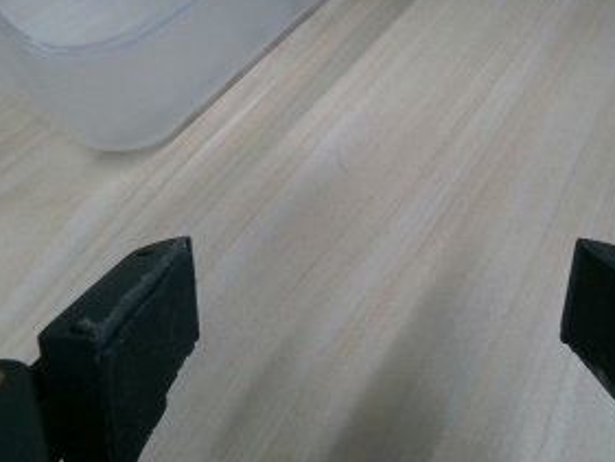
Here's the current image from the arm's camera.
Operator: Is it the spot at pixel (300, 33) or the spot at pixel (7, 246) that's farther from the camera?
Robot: spot at pixel (300, 33)
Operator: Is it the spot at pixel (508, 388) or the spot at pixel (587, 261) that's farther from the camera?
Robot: spot at pixel (508, 388)
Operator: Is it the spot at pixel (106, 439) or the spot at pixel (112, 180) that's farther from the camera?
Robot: spot at pixel (112, 180)
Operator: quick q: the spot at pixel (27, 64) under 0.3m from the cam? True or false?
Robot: True.
